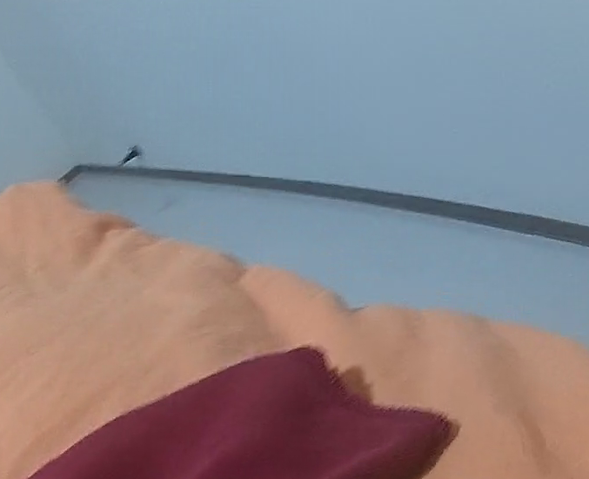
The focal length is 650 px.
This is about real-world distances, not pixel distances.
Please estimate how far point (471, 148) lies from point (334, 179).
Answer: Roughly 0.42 metres.
For this image, determine the depth of point (334, 179).
Answer: About 1.49 metres from the camera.
Straight-line distance, point (143, 107) to point (392, 252)?
Answer: ~0.87 metres
Which is at less depth: point (143, 107) or point (392, 252)?
Answer: Point (392, 252) is nearer.
how far away is point (86, 151) from the camera in this shot
Answer: Point (86, 151) sits about 2.31 metres away.
Estimate depth: point (471, 148).
Answer: Looks like 1.13 metres.
